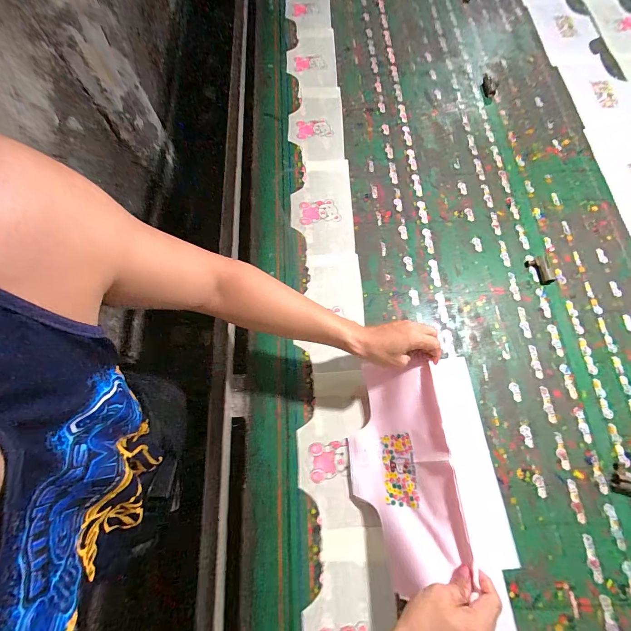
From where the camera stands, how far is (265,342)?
62.6 cm

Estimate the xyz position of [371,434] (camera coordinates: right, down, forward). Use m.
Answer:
(0.093, 0.196, 0.540)

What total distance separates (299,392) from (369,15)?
1107 mm

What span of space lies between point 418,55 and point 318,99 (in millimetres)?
328

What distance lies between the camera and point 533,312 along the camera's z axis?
63.0cm

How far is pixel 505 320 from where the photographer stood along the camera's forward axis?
24.62 inches

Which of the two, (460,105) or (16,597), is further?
(460,105)

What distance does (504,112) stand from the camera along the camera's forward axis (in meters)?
0.818

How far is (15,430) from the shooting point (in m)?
0.207

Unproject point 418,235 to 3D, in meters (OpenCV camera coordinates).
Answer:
(0.222, -0.171, 0.700)

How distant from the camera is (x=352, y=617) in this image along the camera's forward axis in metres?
0.469

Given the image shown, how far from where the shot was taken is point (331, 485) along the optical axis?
1.739 feet

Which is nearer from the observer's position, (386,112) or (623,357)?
(623,357)

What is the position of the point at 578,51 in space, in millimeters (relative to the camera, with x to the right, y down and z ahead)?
(710, -715, 882)

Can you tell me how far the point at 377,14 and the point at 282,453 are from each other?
47.76 inches

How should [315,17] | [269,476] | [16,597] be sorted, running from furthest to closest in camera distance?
[315,17], [269,476], [16,597]

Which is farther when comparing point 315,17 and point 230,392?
point 315,17

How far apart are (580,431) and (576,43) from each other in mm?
1036

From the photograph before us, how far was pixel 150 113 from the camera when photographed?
1.150 meters

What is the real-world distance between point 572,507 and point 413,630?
349mm

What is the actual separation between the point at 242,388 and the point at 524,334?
0.539 m

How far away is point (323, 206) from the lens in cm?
72.3

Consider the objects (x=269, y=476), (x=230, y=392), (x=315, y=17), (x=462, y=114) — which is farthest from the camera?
(x=315, y=17)
